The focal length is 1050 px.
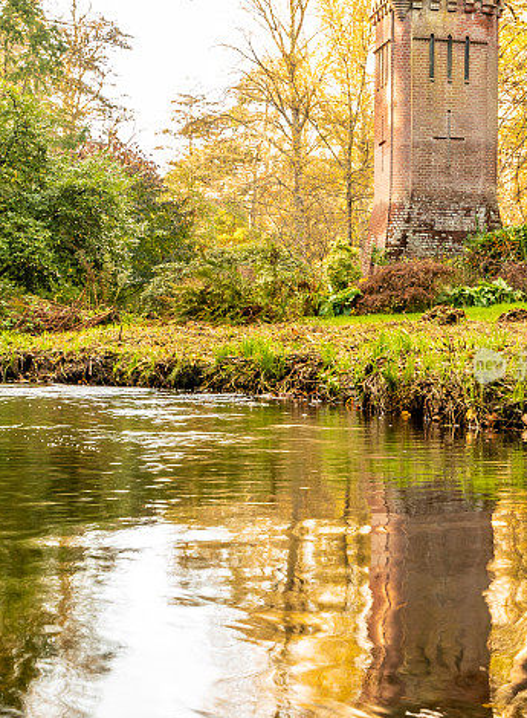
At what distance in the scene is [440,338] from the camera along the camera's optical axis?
478 inches

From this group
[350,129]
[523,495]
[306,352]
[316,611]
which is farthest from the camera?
[350,129]

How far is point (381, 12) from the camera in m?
27.6

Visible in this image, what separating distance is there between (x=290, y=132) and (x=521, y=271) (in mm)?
17957

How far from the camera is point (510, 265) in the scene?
2105cm

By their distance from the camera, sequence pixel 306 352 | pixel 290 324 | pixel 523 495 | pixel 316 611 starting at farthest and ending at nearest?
pixel 290 324, pixel 306 352, pixel 523 495, pixel 316 611

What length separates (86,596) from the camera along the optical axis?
328cm

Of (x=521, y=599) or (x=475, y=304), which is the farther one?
(x=475, y=304)

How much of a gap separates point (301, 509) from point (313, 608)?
1.88m

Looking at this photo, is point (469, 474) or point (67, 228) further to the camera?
point (67, 228)

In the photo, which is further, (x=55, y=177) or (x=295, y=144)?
(x=295, y=144)

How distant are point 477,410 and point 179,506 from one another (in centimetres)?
507

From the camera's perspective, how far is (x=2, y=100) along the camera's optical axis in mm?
29783

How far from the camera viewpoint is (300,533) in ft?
14.5

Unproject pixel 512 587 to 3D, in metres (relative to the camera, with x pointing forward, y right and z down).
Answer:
(3.39, 0.81, 0.74)

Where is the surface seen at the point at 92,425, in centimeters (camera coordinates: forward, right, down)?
(943, -153, 59)

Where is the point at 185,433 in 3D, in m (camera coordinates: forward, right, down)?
(8.66, -0.64, 0.61)

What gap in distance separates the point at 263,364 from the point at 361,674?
428 inches

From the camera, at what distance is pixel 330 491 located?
5.63 meters

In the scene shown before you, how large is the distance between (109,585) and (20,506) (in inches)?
71.0

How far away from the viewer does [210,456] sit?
7123 mm

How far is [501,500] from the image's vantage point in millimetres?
5280

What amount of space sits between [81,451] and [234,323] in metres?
12.9
